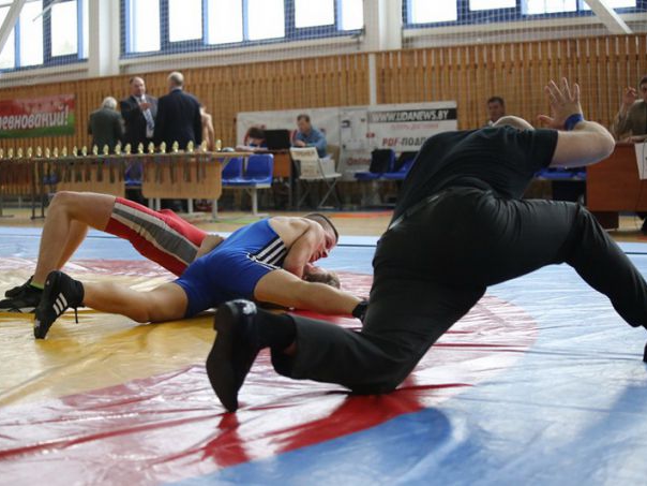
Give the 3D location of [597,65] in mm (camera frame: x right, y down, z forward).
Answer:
(3803, -2456, 12309)

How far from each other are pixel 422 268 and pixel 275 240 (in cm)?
129

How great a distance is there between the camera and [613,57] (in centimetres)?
1219

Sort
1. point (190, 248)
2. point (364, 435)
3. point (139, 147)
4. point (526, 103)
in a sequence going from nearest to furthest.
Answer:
point (364, 435), point (190, 248), point (139, 147), point (526, 103)

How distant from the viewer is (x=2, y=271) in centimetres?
521

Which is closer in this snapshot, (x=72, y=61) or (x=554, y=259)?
(x=554, y=259)

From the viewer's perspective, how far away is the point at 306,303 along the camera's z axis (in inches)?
128

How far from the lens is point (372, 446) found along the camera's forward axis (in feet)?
5.95

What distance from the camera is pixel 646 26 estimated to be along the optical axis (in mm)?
12255

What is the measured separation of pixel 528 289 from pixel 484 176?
6.31ft

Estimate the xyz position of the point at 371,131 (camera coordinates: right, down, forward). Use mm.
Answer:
(731, -1707, 13571)

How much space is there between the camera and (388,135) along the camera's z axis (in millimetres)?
13446

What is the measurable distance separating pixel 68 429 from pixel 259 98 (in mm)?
13086

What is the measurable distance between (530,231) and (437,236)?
264 mm

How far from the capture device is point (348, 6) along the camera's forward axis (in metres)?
14.3

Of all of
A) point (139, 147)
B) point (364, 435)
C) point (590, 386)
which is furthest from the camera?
point (139, 147)

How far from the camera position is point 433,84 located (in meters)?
13.4

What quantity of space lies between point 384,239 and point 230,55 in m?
13.4

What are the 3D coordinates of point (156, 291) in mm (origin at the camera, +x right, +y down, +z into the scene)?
(-643, 186, 3419)

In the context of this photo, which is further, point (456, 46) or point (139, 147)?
point (456, 46)

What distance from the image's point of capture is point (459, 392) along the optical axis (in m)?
2.24

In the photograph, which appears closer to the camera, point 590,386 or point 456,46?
point 590,386

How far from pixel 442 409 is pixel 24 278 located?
340 centimetres
